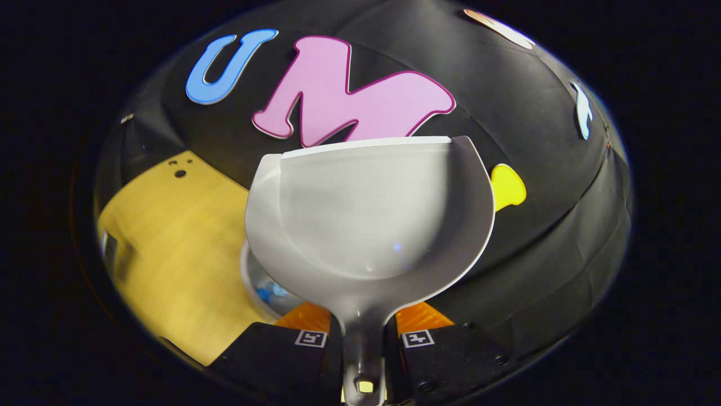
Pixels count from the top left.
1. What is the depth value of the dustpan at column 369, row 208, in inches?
6.0 in
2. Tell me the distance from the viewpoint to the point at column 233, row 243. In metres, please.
0.373 m
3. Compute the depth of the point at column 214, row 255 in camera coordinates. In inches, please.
12.4 in
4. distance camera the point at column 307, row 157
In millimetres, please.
165 mm
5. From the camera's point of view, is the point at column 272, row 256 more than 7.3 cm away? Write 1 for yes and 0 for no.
1
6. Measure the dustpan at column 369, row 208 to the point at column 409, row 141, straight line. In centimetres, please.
8.0 cm
